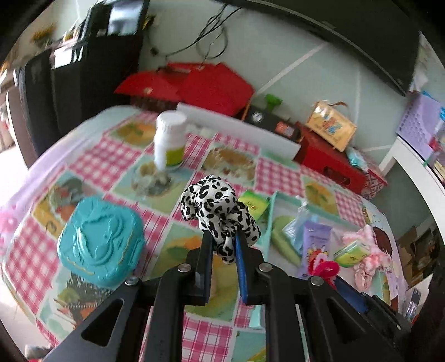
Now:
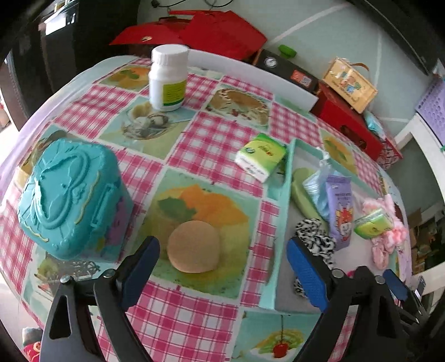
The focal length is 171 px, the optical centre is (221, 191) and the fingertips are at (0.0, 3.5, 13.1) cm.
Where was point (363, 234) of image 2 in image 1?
[343, 264]
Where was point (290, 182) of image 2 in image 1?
[270, 231]
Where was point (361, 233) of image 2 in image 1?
[341, 263]
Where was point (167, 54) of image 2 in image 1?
[170, 124]
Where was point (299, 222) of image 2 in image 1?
[279, 260]
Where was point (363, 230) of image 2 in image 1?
[342, 260]
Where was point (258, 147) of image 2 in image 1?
[245, 203]
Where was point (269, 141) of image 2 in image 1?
[254, 196]
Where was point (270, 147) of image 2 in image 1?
[254, 202]
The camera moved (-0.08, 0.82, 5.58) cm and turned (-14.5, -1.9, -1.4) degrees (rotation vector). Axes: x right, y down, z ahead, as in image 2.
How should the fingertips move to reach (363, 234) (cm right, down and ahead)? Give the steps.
In image 1: (343, 264)
Lens distortion: too large to triangulate
Depth by eye ≈ 20.5 cm
Right of the camera ≈ 23.7 cm
Down from the camera ≈ 7.2 cm
From the fingertips = (right, down, depth) - fingertips = (23.7, 7.2, 20.5) - (0.0, 3.5, 13.1) = (23.7, 3.7, 7.4) cm
Between the fingers? no
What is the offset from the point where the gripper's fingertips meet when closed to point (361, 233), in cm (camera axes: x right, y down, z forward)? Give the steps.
In image 1: (341, 263)
Lens distortion: too large to triangulate
Depth by eye ≈ 20.5 cm
Right of the camera ≈ 23.1 cm
Down from the camera ≈ 6.9 cm
From the fingertips = (right, down, depth) - fingertips = (23.1, 6.9, 20.5) - (0.0, 3.5, 13.1) = (23.1, 3.4, 7.4) cm
Between the fingers? no
